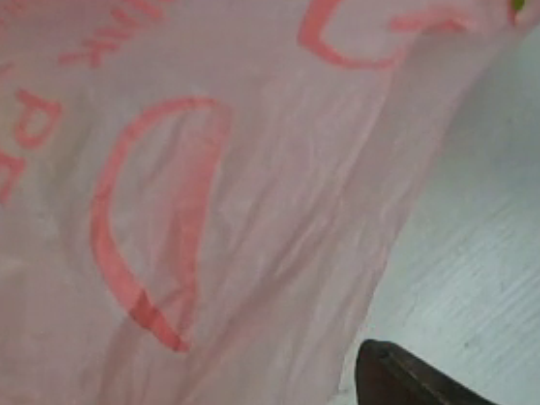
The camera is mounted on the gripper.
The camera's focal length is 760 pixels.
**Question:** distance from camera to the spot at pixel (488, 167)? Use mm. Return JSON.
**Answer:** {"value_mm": 347}

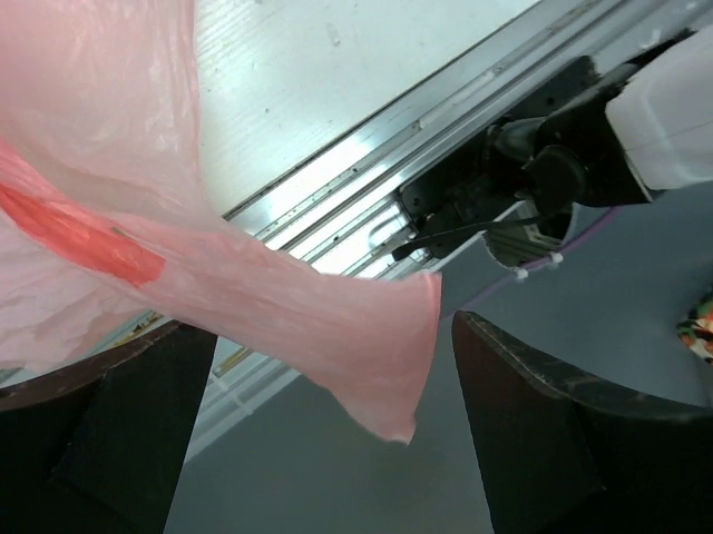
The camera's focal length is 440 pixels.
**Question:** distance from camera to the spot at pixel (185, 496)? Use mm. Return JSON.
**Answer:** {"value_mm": 354}

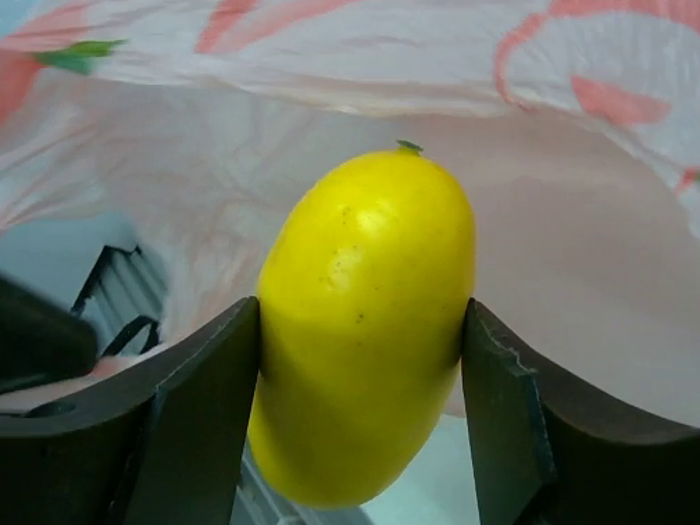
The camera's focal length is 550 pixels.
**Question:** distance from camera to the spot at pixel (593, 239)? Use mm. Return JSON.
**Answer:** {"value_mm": 270}

